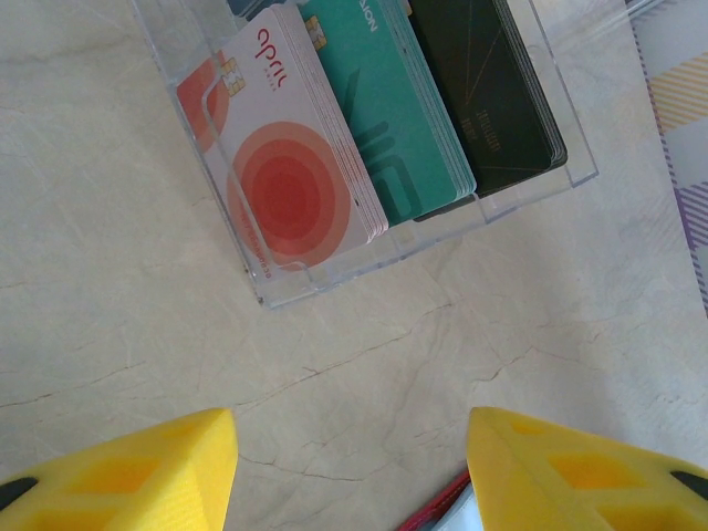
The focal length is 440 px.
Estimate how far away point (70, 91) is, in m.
0.151
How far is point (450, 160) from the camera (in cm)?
14.9
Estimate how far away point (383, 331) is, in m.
0.215
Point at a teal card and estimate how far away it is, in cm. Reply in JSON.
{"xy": [387, 122], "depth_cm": 15.2}
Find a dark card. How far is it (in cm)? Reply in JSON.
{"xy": [487, 100], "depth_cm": 15.0}
